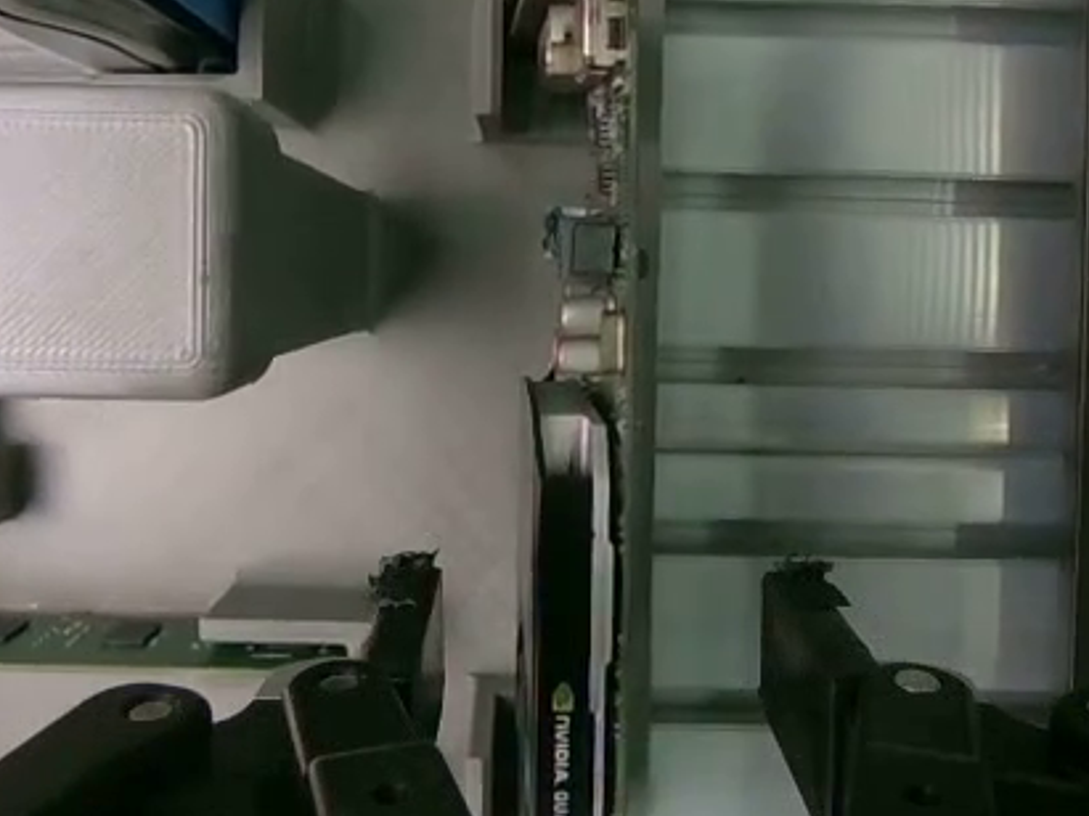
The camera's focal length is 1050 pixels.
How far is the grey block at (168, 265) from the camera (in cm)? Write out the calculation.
Actual span ≈ 2.8 cm
Edges: (168, 83), (168, 398)
Apparent span = 398 - 83 = 315 px
Distance = focal length × actual span / apparent span = 1050 × 2.8 / 315 = 9.3 cm
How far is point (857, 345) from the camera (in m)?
0.239
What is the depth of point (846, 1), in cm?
23.5
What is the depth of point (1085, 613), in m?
0.224
